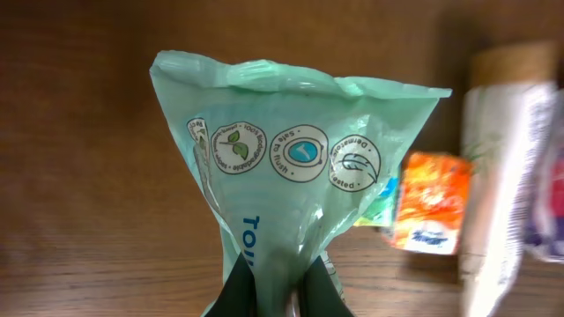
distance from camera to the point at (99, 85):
20 cm
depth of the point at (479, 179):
21 cm
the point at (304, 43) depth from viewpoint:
22 cm
